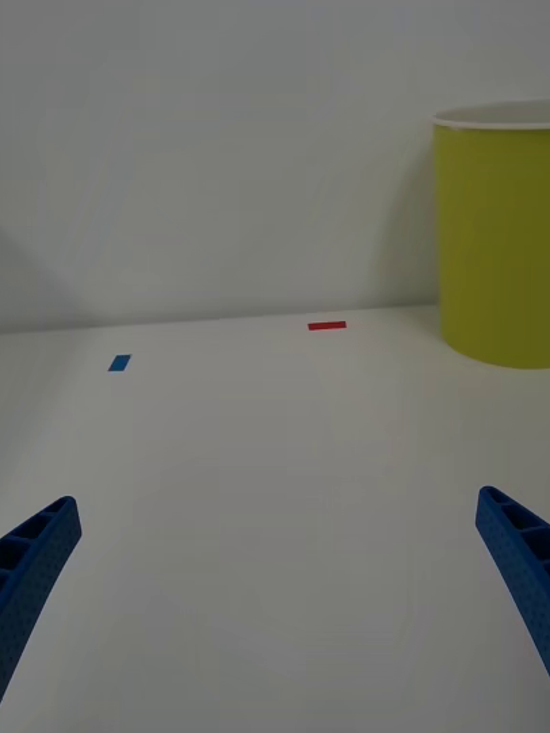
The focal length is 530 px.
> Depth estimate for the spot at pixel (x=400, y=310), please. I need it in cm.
Around 67.1cm
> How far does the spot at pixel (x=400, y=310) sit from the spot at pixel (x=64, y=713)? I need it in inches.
Around 21.1in
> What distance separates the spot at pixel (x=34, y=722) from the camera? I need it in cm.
Around 27.8cm
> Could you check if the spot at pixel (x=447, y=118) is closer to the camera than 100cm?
Yes
